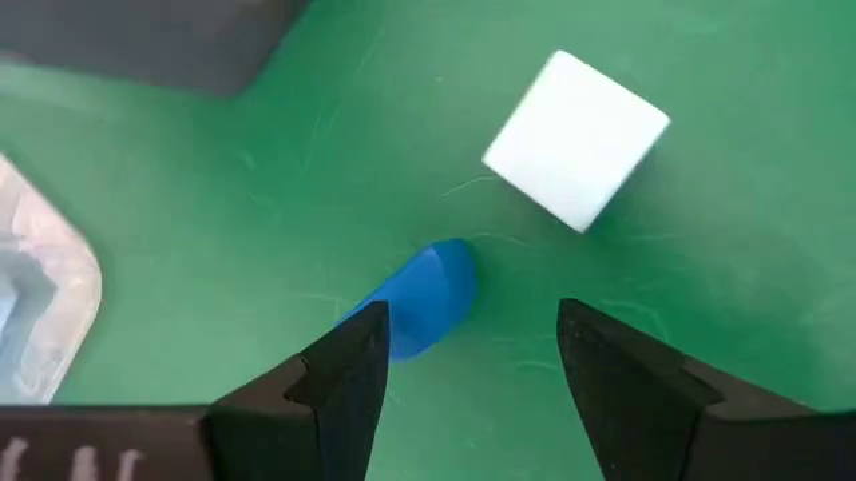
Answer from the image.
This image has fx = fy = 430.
### Is the x-value of the rounded blue block located at (420, 297) larger than that of the mint cube located at (575, 138) in the image?
no

### If I poke the left side of the mint cube located at (575, 138), as seen in the image, does it move closer to the rounded blue block located at (420, 297)?
no

